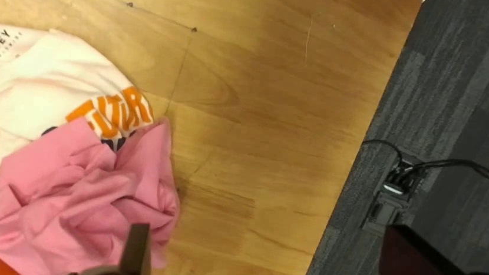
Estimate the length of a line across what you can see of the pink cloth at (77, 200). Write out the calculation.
Actual span: about 13.1 cm
Endpoints: (69, 123), (85, 269)
Span in pixels = sqrt((85 - 69)^2 + (269 - 123)^2) = 147 px
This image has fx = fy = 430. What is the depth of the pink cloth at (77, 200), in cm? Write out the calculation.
Distance = focal length * actual span / span in pixels = 430 * 13.1 / 147 = 38.3 cm
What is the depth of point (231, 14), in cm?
44.2
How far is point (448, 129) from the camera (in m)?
1.465
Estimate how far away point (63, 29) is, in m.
0.423
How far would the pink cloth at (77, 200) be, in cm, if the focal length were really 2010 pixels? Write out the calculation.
Distance = focal length * actual span / span in pixels = 2010 * 13.1 / 147 = 179.1 cm
